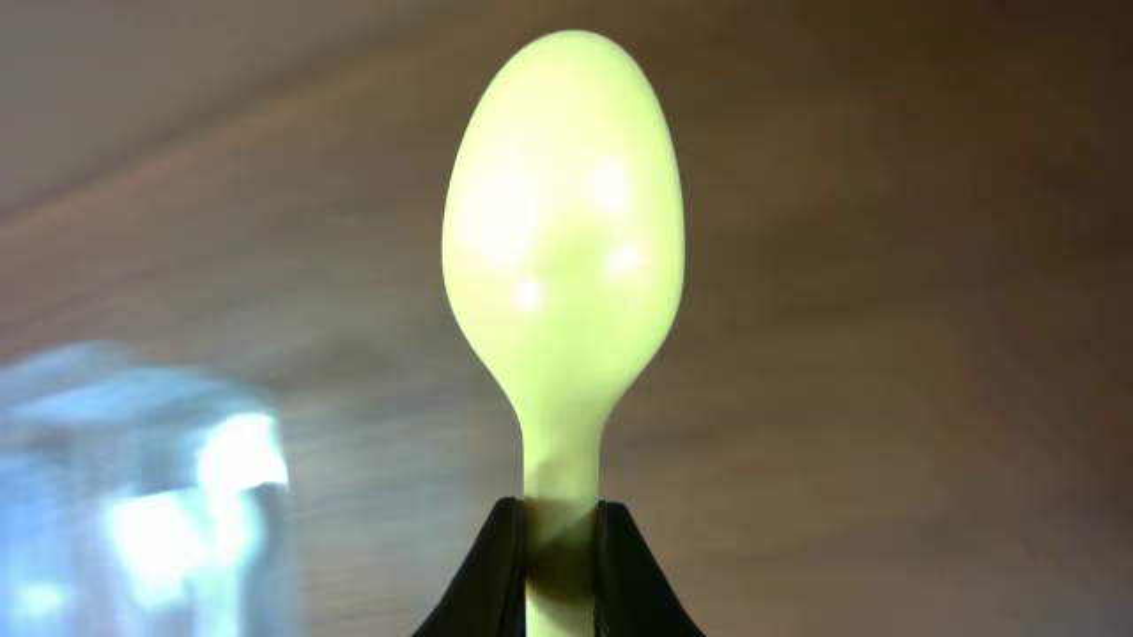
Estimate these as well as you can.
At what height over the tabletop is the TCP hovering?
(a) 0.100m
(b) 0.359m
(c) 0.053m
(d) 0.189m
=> (d) 0.189m
